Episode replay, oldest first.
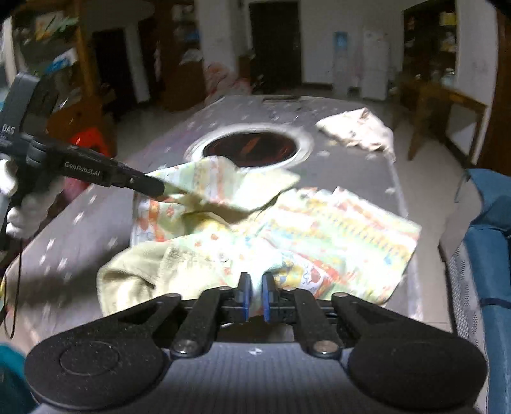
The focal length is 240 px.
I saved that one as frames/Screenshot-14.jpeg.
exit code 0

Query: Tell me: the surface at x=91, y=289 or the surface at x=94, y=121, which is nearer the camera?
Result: surface at x=91, y=289
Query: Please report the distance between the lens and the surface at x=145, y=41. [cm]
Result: 335
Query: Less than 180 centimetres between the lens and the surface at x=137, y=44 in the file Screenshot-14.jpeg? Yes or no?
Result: No
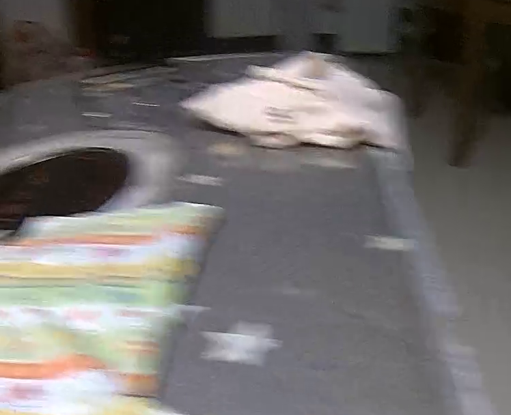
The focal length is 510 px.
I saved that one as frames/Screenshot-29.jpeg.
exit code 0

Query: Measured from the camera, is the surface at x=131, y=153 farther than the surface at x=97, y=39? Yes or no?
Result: No
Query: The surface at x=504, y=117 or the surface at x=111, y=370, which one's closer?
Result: surface at x=111, y=370
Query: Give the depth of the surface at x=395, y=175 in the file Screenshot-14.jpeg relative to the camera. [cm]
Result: 43
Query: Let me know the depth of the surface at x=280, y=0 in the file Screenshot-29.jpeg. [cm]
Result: 462
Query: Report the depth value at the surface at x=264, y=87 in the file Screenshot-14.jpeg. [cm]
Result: 432
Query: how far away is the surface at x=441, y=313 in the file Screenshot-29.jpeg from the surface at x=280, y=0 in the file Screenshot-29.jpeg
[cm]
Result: 484
